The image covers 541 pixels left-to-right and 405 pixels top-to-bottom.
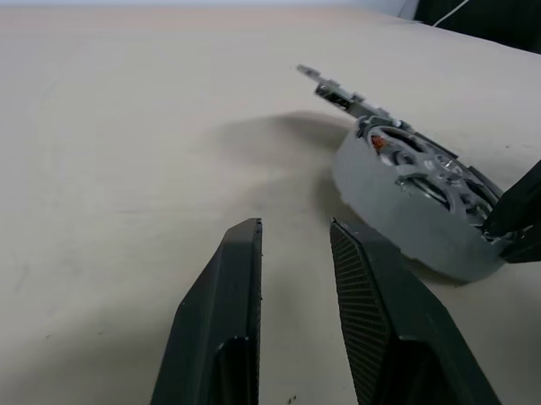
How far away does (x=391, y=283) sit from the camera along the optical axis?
0.067 metres

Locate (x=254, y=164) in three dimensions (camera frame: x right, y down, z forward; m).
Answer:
(-0.010, -0.024, 0.221)

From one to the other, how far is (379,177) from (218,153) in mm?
108

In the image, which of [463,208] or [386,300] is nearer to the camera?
[386,300]

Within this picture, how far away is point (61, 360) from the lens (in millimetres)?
114

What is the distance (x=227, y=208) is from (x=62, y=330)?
0.091 metres

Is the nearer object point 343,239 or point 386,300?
point 386,300

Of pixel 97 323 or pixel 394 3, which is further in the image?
pixel 394 3

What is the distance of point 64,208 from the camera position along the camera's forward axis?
17.5cm

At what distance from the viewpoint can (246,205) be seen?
188 millimetres

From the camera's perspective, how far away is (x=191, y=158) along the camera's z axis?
0.723 feet

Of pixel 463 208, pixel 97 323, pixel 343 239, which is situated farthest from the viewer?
pixel 463 208

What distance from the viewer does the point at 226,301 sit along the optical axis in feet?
0.208

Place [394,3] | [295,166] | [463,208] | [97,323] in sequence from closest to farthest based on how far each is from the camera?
[97,323]
[463,208]
[295,166]
[394,3]

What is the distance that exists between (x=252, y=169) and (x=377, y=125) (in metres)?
0.076

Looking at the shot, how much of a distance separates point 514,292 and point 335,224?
115 mm

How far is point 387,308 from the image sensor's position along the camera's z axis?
0.204 ft

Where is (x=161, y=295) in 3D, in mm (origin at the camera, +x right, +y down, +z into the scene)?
(-43, 36, 138)

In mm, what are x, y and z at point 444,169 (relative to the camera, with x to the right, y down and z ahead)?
(84, -16, 173)

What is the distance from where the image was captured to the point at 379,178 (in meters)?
0.161

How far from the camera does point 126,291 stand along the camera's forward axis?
13.9cm

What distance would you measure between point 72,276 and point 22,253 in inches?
1.09
